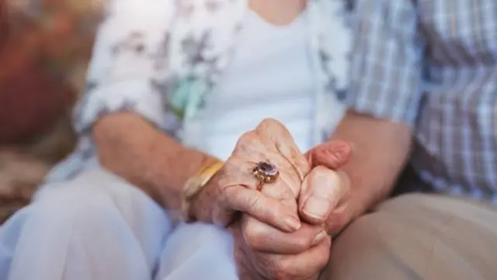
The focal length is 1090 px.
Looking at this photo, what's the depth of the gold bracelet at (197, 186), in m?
1.087 m.
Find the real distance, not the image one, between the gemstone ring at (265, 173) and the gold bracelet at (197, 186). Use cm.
10.9 cm.
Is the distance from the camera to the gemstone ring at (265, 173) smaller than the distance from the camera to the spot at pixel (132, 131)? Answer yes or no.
Yes.
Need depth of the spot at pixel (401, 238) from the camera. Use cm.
99.9 cm.
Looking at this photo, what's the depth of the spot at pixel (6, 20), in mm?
1283 mm.
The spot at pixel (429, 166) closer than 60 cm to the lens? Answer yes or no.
No.
